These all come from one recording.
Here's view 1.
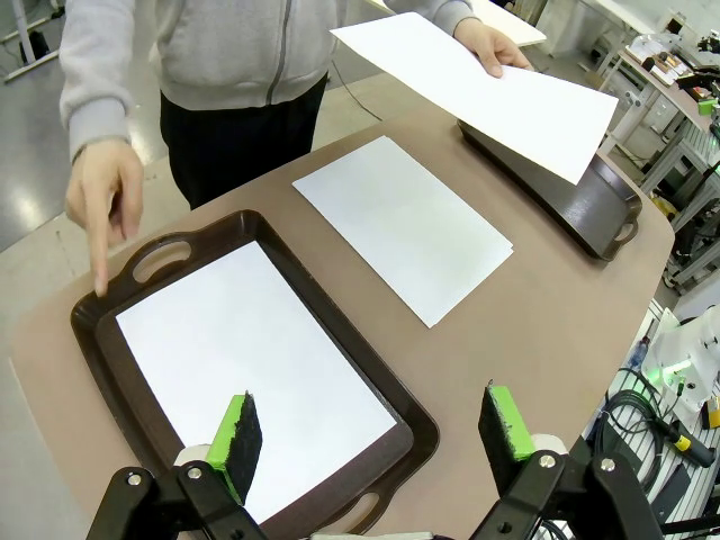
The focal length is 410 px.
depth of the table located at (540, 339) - 54.4 cm.
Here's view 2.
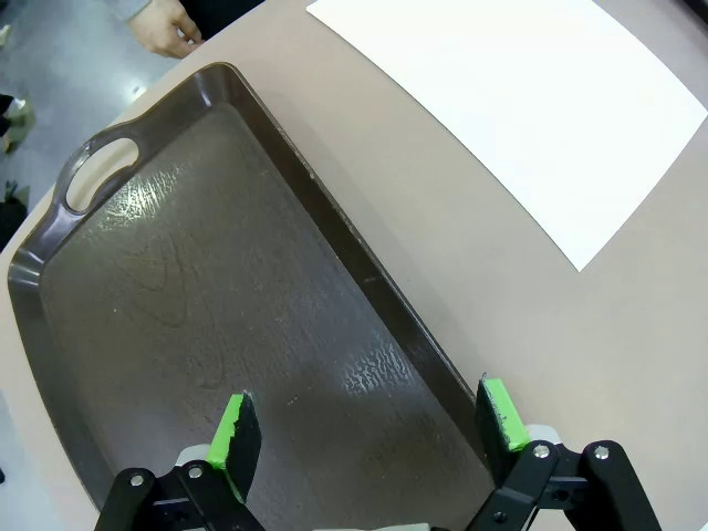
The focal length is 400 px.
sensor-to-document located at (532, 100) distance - 24.9 cm.
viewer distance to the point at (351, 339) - 23.8 cm.
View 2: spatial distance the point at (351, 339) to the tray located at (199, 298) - 10.7 cm.
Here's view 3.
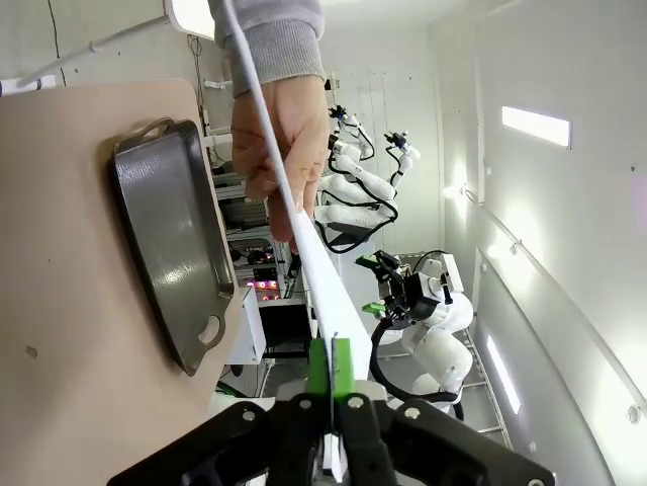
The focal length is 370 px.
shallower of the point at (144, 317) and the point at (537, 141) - The point at (144, 317).
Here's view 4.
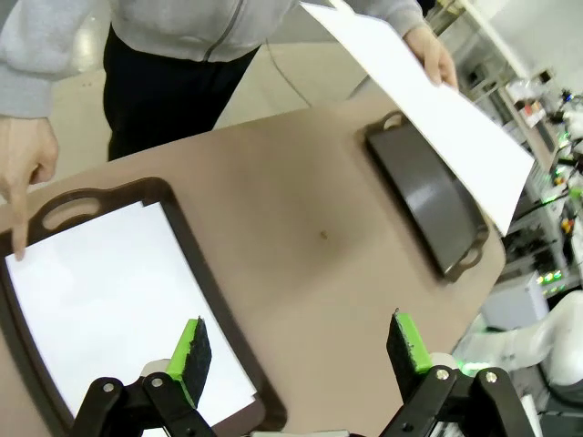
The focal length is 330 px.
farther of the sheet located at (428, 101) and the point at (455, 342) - The point at (455, 342).
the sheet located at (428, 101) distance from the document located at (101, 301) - 46.6 cm.
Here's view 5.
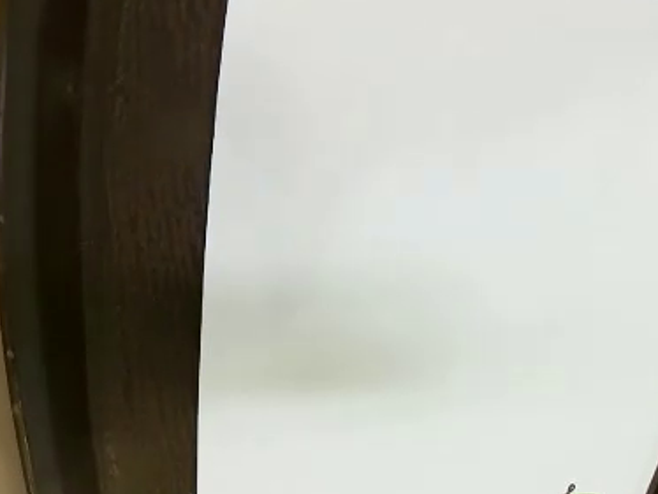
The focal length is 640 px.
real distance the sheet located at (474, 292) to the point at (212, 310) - 8.5 cm.
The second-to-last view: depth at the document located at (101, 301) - 35.8 cm.
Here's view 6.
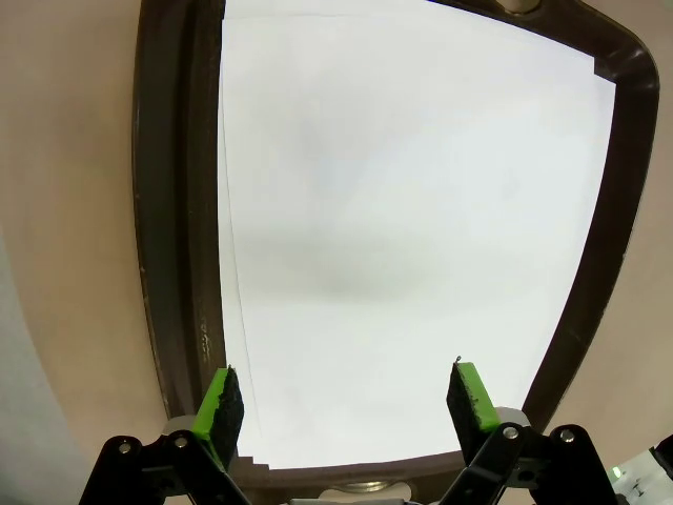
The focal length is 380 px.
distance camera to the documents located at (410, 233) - 20.0 cm.
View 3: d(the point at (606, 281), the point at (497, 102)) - 203.3 cm.
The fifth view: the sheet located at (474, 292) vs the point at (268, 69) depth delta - 3.8 cm.
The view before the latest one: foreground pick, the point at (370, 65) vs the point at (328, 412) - The point at (370, 65).
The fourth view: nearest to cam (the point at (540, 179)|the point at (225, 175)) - The point at (225, 175).
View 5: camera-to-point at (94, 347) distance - 17.6 cm.
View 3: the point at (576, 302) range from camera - 208.0 cm.
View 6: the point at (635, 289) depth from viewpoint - 25.6 cm.
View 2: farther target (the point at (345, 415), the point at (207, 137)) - The point at (207, 137).
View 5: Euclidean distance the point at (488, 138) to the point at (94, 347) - 13.4 cm.
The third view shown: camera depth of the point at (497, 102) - 302.0 cm.
